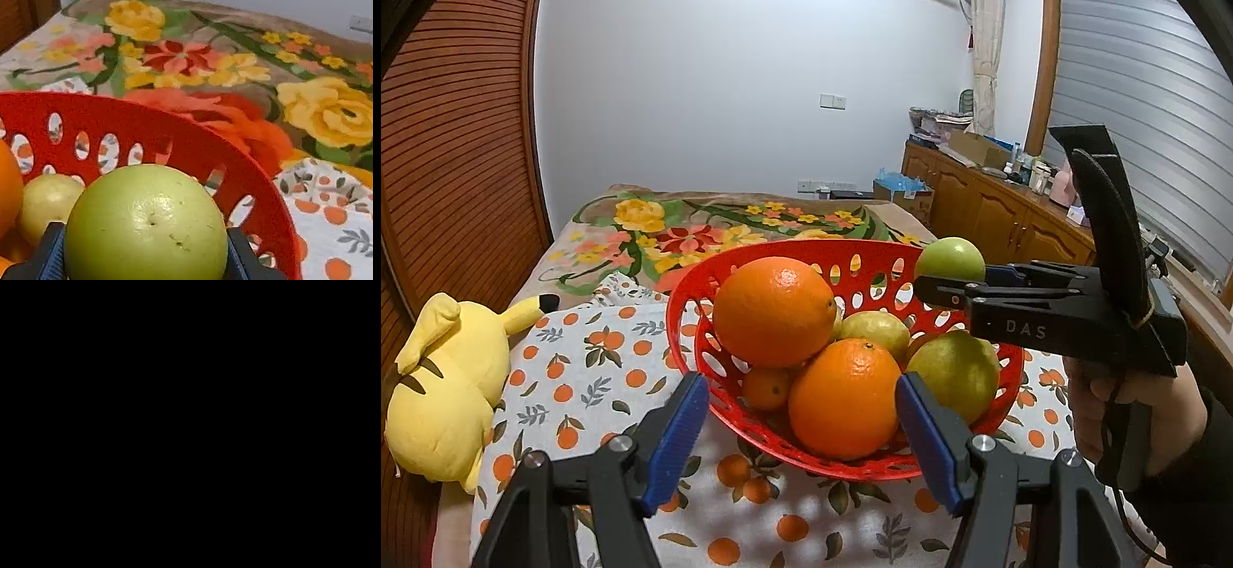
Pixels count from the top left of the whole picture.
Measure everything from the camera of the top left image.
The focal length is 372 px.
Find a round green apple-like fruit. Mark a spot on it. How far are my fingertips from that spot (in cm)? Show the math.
Where the fingertips would meet: pixel (147, 238), depth ≈ 12.9 cm
Round green apple-like fruit: pixel (148, 246), depth ≈ 8.7 cm
Ahead = object depth - fingertip depth = 8.7 - 12.9 = -4.2 cm
Right of the fingertips ≈ 0.0 cm
Down from the fingertips ≈ -1.0 cm
Total distance = √(ahead² + right² + down²) = √((-4.2)² + 0.0² + (-1.0)²) = 4.3 cm
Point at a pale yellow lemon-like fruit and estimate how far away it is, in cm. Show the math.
Position in the image: (49, 198)
Edge pixels: (25, 240), (62, 174)
Size in the image = √((62 - 25)² + (240 - 174)²) = 76 px
Physical size ≈ 4.5 cm
Depth = focal length · physical size / size in the image = 372 · 4.5 / 76 = 22.0 cm
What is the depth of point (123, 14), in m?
1.189
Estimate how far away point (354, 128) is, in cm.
76.1
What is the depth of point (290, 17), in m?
1.871
